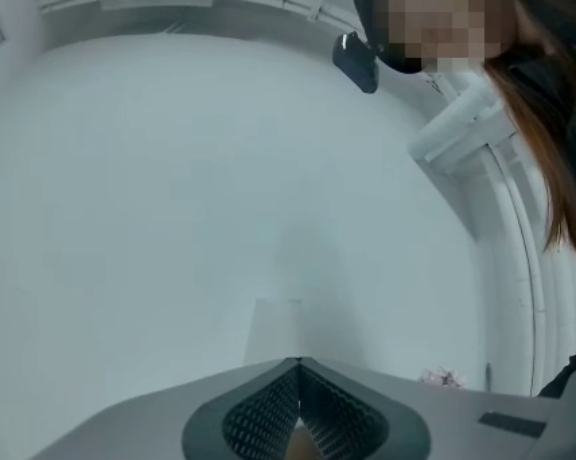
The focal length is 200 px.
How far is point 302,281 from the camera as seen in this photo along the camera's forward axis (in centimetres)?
62.7

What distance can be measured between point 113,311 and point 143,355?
0.483 ft

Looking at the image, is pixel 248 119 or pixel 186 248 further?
pixel 248 119

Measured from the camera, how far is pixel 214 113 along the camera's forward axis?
0.830 m

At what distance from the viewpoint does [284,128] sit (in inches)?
35.69

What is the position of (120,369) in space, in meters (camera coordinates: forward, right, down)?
(0.371, -0.453, 0.345)

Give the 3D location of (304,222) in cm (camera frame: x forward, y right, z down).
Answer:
(72.3, 5.9, -2.7)

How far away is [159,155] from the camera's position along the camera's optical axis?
0.672 meters

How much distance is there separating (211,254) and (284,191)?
0.347 metres

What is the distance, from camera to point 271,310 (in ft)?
1.840

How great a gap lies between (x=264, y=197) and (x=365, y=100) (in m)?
1.198

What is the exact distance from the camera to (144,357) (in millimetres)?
408

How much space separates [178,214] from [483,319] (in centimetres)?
160.9

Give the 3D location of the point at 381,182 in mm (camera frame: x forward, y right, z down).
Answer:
(963, 462, -250)

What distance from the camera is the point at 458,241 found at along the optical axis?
1026mm

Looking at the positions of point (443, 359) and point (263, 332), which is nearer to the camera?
point (263, 332)

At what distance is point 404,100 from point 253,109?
1.587m

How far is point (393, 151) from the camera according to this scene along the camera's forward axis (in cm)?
113.7

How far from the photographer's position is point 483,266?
935 mm

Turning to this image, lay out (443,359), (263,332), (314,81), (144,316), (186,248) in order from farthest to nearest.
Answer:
1. (314,81)
2. (443,359)
3. (186,248)
4. (144,316)
5. (263,332)

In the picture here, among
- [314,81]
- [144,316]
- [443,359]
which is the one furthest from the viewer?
[314,81]

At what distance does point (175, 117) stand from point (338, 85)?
109.8 centimetres

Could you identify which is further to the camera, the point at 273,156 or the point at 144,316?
the point at 273,156
